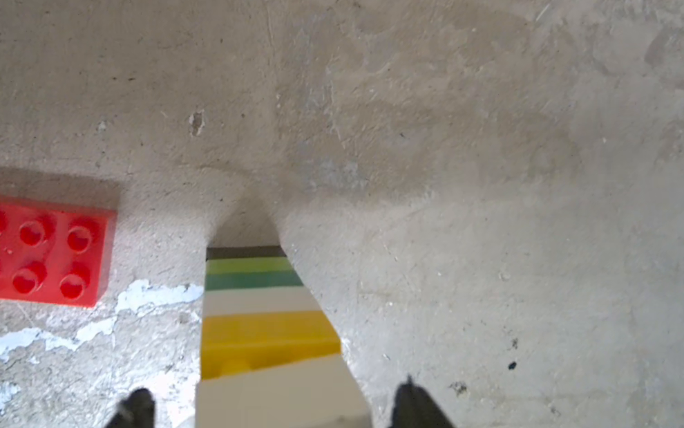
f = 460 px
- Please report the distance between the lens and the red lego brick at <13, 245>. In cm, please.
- 15.5 cm
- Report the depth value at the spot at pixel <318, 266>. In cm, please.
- 20.7 cm
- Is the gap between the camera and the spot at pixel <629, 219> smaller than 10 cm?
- No
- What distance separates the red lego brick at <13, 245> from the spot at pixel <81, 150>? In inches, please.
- 1.6 in
